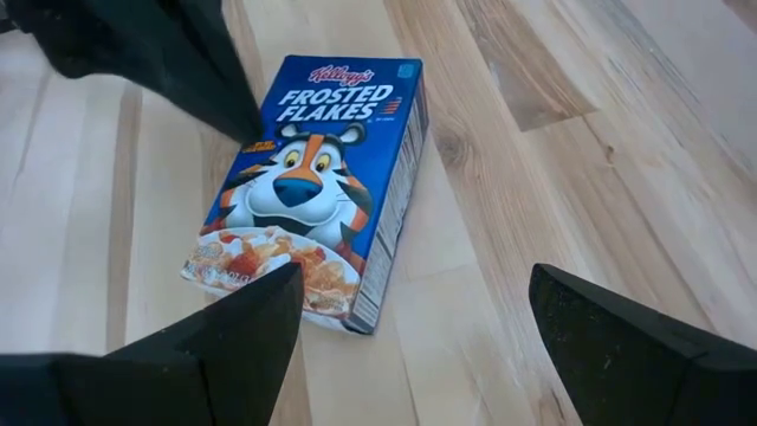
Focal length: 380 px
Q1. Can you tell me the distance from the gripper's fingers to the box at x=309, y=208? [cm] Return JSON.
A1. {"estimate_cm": 5.8}

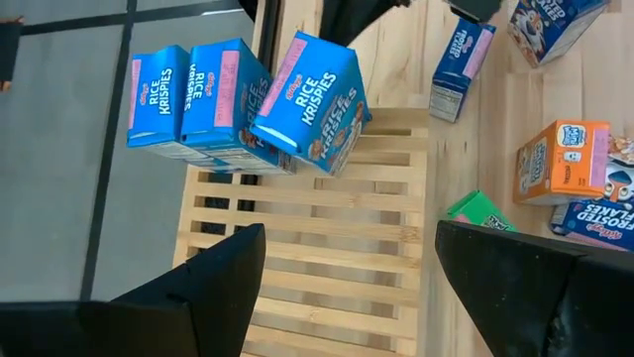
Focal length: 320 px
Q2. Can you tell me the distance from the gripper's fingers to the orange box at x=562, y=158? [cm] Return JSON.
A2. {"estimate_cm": 30.6}

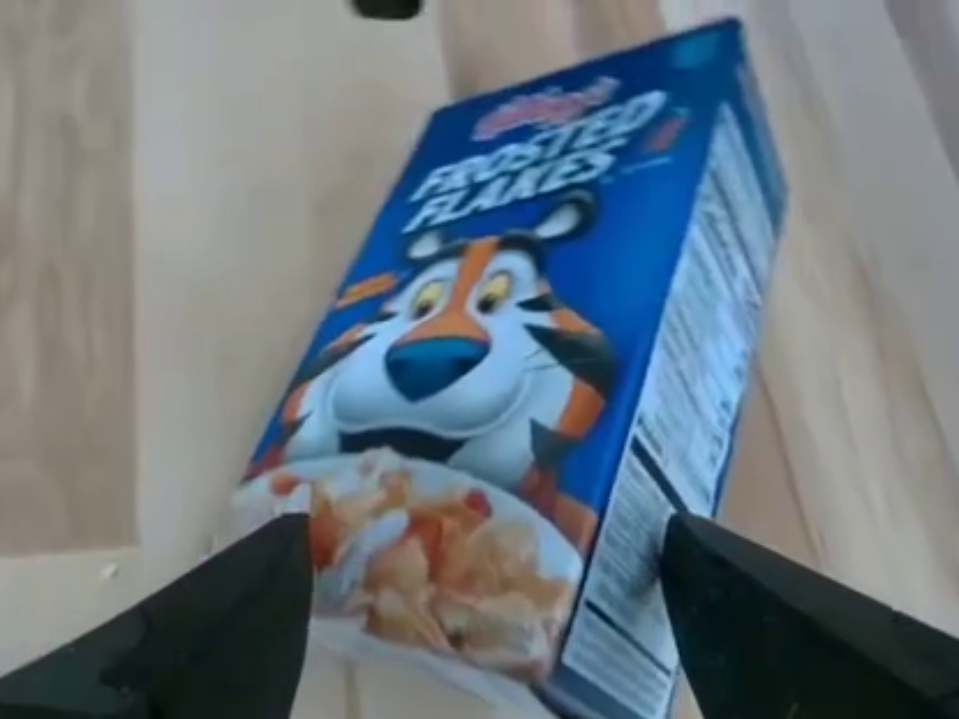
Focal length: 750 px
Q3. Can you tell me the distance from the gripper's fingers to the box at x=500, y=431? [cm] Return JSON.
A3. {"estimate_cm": 1.7}

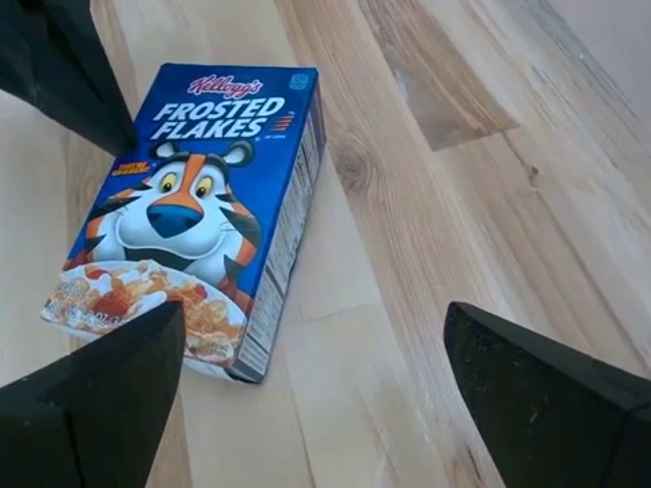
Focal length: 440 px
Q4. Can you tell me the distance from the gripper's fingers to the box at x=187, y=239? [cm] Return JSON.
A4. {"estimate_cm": 5.9}

